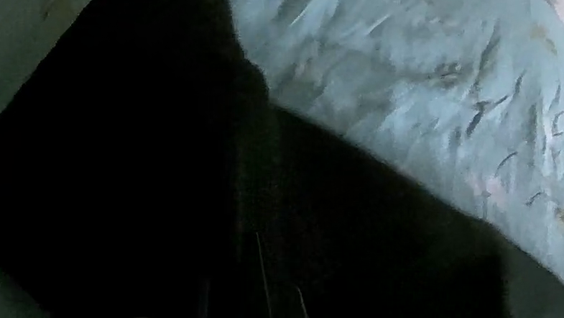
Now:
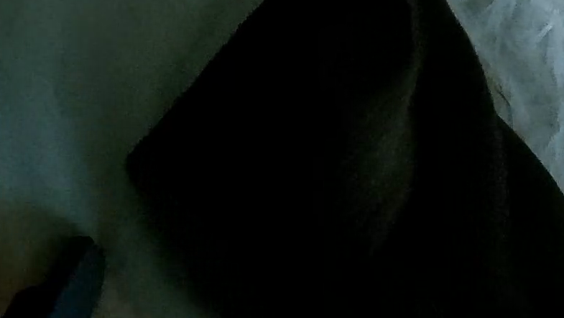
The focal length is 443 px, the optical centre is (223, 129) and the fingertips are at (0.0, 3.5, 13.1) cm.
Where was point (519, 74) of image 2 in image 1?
[343, 67]
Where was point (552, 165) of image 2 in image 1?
[389, 145]
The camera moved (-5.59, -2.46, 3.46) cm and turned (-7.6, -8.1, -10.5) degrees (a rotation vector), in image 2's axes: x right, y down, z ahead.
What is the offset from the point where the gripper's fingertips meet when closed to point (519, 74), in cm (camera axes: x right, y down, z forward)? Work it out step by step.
Same point in image 1: (343, 67)
Lens distortion: too large to triangulate
Estimated depth ≈ 22.3 cm
Right of the camera ≈ 17.9 cm
Down from the camera ≈ -3.3 cm
From the fingertips = (right, down, depth) - fingertips = (17.9, -3.3, 22.3) - (0.0, 3.5, 13.1) = (17.9, -6.8, 9.2) cm
Between the fingers? no
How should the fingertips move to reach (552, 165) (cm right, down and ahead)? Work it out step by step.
Same point in image 1: (389, 145)
Lens distortion: too large to triangulate
Estimated depth ≈ 21.1 cm
Right of the camera ≈ 19.8 cm
Down from the camera ≈ 2.2 cm
From the fingertips = (right, down, depth) - fingertips = (19.8, 2.2, 21.1) - (0.0, 3.5, 13.1) = (19.8, -1.3, 8.0) cm
Between the fingers? no
